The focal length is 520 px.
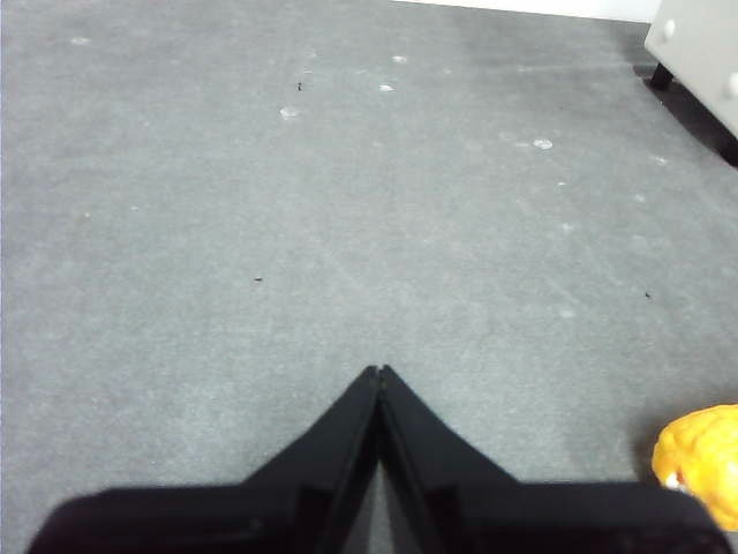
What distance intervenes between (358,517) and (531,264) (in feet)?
0.803

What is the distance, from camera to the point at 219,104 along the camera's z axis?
0.426m

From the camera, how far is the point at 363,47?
1.789ft

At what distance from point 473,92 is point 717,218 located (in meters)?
0.232

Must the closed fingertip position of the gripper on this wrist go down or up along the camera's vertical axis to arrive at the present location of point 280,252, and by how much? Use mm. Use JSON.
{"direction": "up", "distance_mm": 44}

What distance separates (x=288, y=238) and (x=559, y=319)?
16.1 cm

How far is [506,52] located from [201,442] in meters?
0.522

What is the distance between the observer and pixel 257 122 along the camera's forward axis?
0.411m

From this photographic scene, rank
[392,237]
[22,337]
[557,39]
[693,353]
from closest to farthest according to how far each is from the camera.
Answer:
[22,337]
[693,353]
[392,237]
[557,39]

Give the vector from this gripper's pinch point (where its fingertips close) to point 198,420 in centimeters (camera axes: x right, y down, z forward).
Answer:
(-7.7, 3.1, 9.9)

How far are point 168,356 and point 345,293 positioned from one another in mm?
93

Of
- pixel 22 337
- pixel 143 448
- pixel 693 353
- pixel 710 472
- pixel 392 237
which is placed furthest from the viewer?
pixel 392 237

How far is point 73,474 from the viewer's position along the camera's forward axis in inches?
7.90

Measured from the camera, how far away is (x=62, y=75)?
0.437m

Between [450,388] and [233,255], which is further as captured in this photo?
[233,255]

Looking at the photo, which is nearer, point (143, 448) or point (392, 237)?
point (143, 448)

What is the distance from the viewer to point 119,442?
0.212m

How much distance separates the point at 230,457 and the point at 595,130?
1.300 feet

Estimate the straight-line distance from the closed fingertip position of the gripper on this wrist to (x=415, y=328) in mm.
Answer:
148

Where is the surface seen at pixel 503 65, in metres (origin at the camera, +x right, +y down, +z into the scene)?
(0.130, -0.220, 0.544)

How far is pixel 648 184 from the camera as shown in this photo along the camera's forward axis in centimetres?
39.4

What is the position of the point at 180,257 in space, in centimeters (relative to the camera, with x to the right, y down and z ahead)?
(-11.0, -1.1, 29.2)

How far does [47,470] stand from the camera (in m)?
0.201

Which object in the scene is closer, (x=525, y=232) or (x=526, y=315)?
(x=526, y=315)

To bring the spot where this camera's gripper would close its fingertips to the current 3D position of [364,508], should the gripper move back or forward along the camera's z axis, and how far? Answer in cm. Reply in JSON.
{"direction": "back", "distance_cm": 2.2}

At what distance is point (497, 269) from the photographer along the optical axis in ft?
1.015

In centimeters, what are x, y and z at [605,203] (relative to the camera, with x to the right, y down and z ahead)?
(16.0, -5.2, 37.0)
